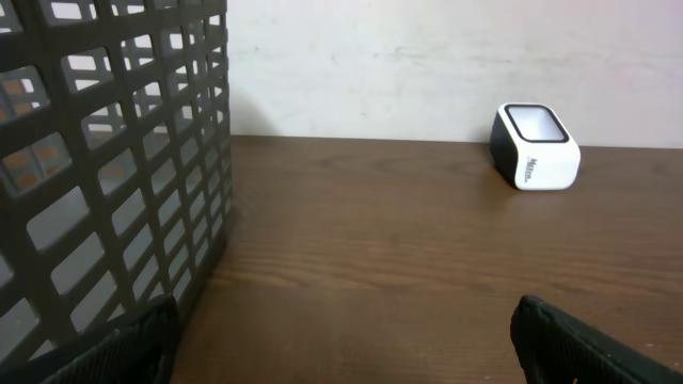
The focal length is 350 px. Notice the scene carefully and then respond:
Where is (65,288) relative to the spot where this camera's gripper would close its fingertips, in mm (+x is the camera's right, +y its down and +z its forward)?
(-110, 4, 41)

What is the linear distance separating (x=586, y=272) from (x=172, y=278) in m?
0.376

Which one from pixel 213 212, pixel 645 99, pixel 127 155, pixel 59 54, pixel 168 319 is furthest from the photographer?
pixel 645 99

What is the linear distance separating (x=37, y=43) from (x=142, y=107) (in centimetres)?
6.8

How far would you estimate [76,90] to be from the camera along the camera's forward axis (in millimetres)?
144

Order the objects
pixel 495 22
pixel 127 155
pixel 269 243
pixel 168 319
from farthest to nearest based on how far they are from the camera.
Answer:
pixel 495 22 > pixel 269 243 > pixel 127 155 > pixel 168 319

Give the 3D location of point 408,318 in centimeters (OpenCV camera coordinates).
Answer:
(5.4, 10.7, 29.4)

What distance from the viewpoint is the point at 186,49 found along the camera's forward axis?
214mm

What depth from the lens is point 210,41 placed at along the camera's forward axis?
0.251 m

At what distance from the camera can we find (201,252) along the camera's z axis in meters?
0.279

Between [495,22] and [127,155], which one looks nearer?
[127,155]

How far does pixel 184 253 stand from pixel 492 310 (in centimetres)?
25.7

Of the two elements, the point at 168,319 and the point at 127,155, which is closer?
the point at 168,319

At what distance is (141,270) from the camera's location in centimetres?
18.8

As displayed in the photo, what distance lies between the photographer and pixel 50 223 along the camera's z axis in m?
0.125

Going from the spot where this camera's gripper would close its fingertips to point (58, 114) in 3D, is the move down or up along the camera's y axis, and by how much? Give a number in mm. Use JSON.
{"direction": "up", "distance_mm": 62}

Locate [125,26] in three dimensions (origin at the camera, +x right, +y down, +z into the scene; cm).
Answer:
(-9.8, -7.5, 15.4)

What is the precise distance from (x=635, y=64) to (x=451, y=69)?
0.288 meters

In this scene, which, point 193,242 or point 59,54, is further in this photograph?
point 193,242

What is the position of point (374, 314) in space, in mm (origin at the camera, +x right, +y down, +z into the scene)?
(25, 104, 296)

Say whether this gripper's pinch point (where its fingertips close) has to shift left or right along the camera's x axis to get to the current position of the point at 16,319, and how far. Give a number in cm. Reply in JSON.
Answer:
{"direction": "left", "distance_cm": 11.1}

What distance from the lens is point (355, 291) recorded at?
0.317 m

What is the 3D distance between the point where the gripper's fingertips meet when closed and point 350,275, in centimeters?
24.3

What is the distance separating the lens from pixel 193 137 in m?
0.237

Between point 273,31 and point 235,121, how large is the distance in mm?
167

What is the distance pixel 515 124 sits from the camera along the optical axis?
0.483 meters

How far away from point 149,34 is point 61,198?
0.305 feet
